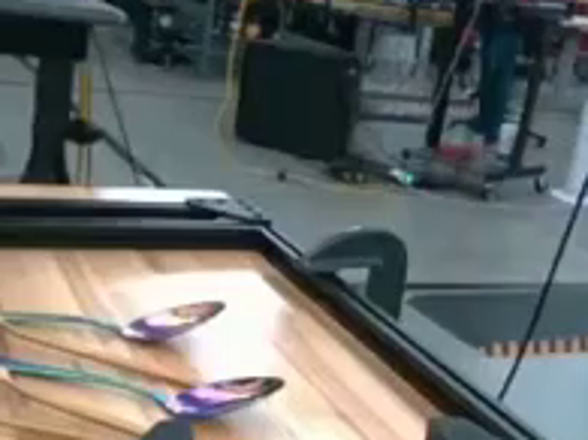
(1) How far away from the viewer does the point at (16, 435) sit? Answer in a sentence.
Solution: The point at (16, 435) lies at roughly 50.1 cm from the camera.
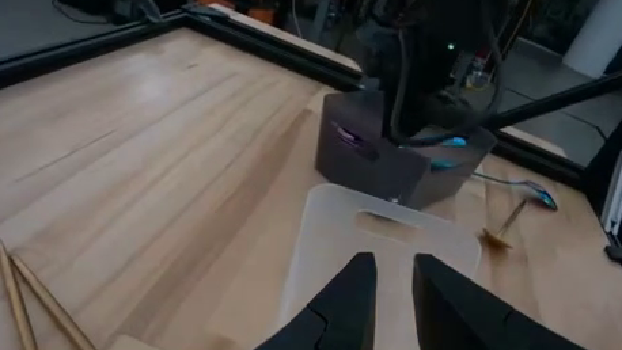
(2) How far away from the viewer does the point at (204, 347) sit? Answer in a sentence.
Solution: The point at (204, 347) lies at roughly 27.8 cm from the camera.
